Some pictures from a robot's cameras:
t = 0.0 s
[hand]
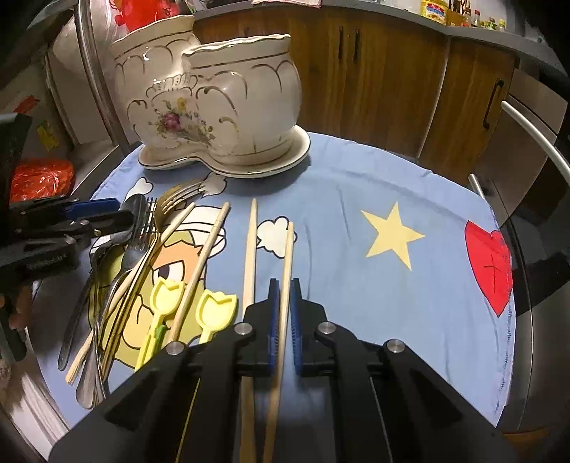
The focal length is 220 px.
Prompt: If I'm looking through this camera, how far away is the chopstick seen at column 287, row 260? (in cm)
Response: Around 13.9 cm

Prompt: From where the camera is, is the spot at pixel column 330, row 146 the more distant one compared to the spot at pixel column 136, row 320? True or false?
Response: True

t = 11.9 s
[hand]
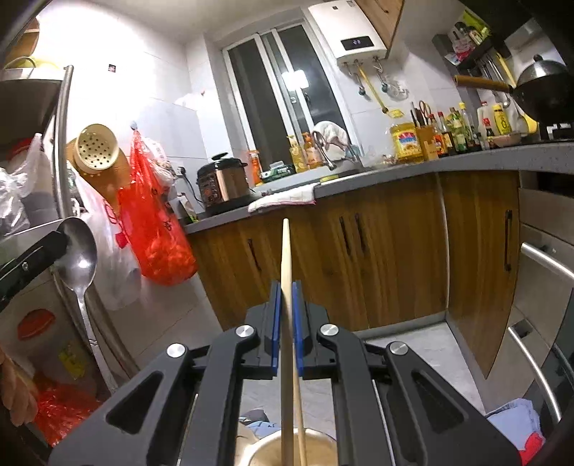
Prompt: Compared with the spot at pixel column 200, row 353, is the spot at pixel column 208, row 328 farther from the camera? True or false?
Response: True

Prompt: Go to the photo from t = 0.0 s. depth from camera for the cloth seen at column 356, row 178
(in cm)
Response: Around 17.7 cm

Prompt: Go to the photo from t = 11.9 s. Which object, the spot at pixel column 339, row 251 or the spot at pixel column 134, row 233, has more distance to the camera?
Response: The spot at pixel column 339, row 251

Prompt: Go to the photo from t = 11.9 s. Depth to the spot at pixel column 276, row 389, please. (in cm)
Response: Around 83.8 cm

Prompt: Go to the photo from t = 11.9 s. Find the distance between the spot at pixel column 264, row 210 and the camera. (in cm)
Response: Around 90.1 cm

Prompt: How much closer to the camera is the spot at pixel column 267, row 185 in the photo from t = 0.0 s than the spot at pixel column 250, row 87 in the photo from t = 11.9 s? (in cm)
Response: 129.5 cm

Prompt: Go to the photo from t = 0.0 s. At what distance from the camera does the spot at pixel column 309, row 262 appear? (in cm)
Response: Around 13.8 cm

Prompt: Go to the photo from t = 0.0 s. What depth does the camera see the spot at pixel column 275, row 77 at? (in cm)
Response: Around 11.5 cm

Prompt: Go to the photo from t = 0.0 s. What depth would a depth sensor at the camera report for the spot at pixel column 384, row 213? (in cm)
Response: Around 15.6 cm

